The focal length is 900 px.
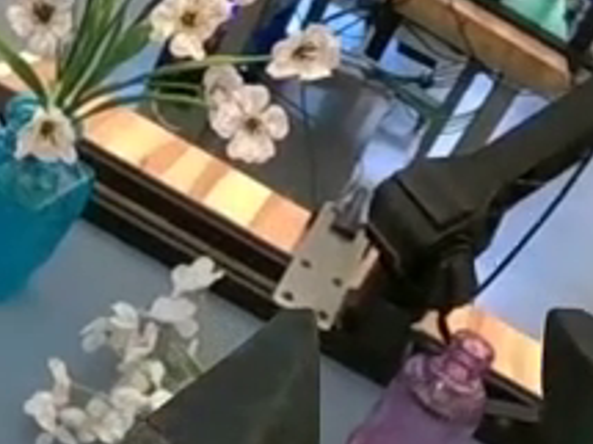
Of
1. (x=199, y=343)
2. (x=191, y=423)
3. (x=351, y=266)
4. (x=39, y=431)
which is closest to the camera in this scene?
(x=191, y=423)

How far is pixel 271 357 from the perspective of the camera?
91 mm

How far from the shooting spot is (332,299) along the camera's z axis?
0.710 m

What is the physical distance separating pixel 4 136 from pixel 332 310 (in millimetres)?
282

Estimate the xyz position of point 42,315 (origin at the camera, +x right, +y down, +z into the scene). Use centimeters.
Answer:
(-16.3, 6.1, 59.2)

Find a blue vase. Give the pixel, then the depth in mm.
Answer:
(12, 210), 535 mm

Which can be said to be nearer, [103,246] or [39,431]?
[39,431]

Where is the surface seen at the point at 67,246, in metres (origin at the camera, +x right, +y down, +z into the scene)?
(-0.165, 0.018, 0.662)

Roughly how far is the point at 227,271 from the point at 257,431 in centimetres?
62.1

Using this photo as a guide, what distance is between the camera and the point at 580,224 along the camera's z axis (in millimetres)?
3622

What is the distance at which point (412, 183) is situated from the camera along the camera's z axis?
65.6cm

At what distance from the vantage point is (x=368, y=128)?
3241 mm

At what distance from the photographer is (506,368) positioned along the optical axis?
77.5 centimetres

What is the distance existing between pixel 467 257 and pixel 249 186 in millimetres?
266

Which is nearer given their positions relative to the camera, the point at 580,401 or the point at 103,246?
the point at 580,401

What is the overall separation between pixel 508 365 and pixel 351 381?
178mm

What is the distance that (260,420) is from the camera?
3.02 inches

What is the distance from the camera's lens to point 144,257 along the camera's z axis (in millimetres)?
689
